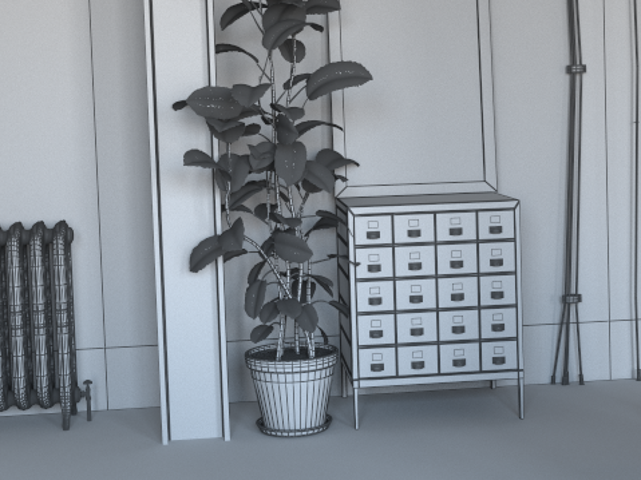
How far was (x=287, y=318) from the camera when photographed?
6055 millimetres

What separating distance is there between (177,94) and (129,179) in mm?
810

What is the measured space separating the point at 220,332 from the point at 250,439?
50 cm

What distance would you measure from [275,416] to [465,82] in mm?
1903

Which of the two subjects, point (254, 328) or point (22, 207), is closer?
point (254, 328)

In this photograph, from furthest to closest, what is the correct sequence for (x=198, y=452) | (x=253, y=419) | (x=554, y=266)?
(x=554, y=266) → (x=253, y=419) → (x=198, y=452)

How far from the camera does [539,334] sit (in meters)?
6.16

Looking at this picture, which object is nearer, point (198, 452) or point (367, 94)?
point (198, 452)

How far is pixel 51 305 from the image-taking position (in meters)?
5.85

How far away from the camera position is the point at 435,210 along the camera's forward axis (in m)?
5.37

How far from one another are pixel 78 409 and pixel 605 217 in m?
2.85

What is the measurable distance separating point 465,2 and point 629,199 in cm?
135

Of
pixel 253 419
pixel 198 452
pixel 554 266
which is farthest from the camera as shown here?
pixel 554 266

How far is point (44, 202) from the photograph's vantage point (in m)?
5.91

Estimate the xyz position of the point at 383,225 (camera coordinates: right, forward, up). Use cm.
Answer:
(29, 536, 7)

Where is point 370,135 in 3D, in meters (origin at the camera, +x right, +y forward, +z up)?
(0.25, 5.87, 0.52)

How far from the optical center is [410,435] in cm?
533

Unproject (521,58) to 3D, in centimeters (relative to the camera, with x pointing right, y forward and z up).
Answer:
(103, 600, 93)

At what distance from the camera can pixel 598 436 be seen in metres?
5.17

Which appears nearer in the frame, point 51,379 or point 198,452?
point 198,452

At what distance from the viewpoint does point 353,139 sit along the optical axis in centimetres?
586

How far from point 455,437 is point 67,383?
184 cm

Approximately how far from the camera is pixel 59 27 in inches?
229
